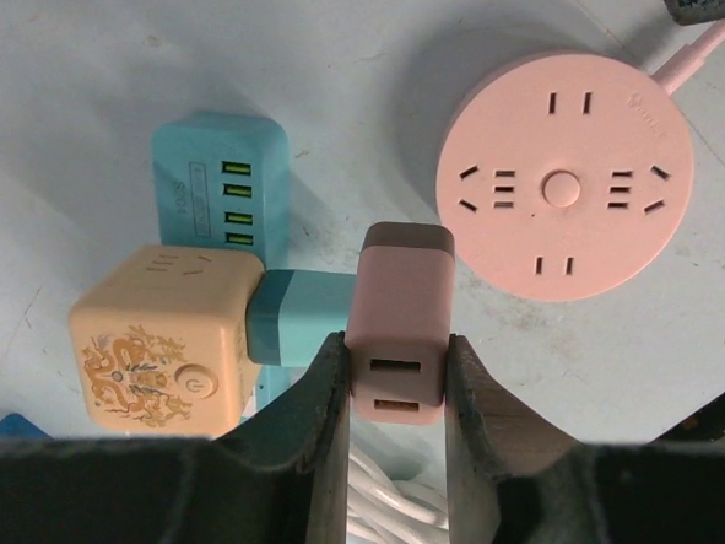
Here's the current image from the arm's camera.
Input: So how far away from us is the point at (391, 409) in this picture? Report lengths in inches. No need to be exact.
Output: 5 in.
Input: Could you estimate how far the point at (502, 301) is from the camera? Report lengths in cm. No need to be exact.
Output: That's 26 cm.
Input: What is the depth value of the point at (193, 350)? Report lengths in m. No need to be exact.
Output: 0.19 m from the camera.
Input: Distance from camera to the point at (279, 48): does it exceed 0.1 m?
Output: Yes.
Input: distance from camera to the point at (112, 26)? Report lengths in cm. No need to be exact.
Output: Maybe 24 cm.
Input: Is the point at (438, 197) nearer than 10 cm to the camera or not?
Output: No.
